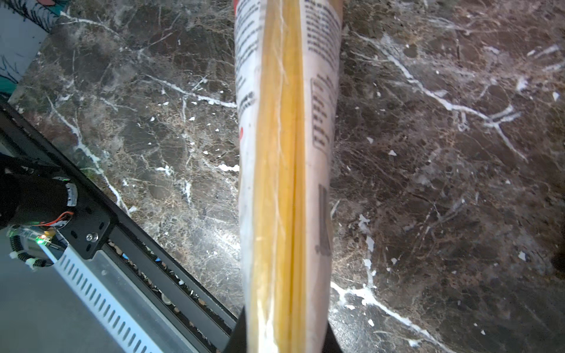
Question: What distance is there between pixel [446, 232] and pixel [402, 271]? Use centimetres. A rough figure will do. Answer in a sentence.
Answer: It's about 6 centimetres.

Question: What distance is there between pixel [487, 180] and pixel [97, 151]? Use centimetres. A rough figure will do. Answer in a sentence.
Answer: It's about 53 centimetres.

Question: What distance is there between pixel [500, 319] and pixel [417, 53]? Use centimetres. A rough figure will do. Answer in a sentence.
Answer: It's about 28 centimetres.

Question: Estimate the distance from the camera to pixel [402, 271]. Use centimetres. A rough figure will do. Tell me briefly.
Answer: 21 centimetres or so.

Question: Find the distance between pixel [417, 53] and the camera. Use centimetres. A rough figure will do. Tell me briefly.
Answer: 24 centimetres from the camera.

Question: Is pixel [97, 151] nearer than 15 centimetres to the camera or not? Return a boolean.
Answer: False

Question: I'd like the distance from the camera to pixel [446, 232]. Use centimetres. A rough figure will do. Answer in a sentence.
Answer: The camera is 21 centimetres from pixel [446, 232].

Question: What's the camera depth reading for pixel [227, 138]? Use centimetres. A rough figure will do. Tell me briefly.
Answer: Around 28 centimetres.

